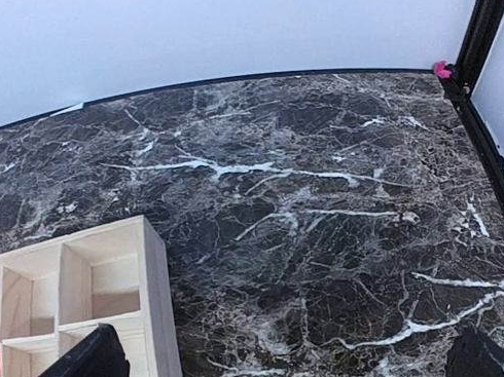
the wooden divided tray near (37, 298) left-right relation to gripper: left
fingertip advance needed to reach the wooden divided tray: 6 in
